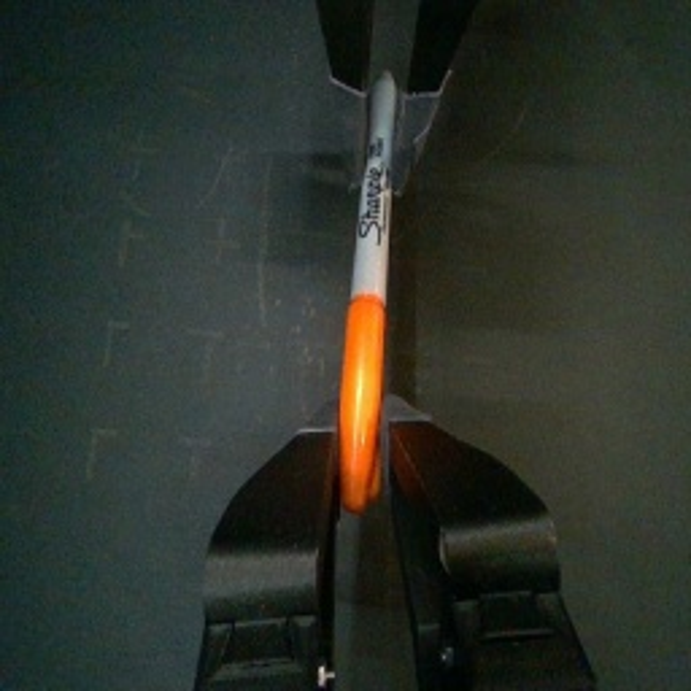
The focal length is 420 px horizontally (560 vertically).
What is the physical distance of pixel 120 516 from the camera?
0.195 metres

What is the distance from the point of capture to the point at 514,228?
8.83 inches

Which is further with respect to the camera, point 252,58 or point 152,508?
point 252,58

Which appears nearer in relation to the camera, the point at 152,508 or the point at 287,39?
the point at 152,508

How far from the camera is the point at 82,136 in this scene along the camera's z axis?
23.7 centimetres

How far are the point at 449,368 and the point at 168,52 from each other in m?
0.213

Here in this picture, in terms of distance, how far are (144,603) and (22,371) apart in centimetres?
10.8

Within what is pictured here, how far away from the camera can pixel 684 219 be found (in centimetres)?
23.1

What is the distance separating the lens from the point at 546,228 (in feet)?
0.741

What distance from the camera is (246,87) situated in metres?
0.244

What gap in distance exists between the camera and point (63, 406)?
0.206 metres

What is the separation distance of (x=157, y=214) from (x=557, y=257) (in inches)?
8.46

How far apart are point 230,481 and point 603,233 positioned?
0.714 ft

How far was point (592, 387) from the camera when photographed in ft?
0.683

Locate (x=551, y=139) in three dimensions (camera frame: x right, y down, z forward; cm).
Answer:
(11.7, -8.9, 23.6)

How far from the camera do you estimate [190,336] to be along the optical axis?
0.703 feet

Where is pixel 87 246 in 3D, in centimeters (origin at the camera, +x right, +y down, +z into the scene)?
(-13.7, -4.1, 22.3)

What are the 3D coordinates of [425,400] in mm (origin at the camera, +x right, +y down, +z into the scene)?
(39, 18, 205)

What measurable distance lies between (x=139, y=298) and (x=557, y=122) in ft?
0.792

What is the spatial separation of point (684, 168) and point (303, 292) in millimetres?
220
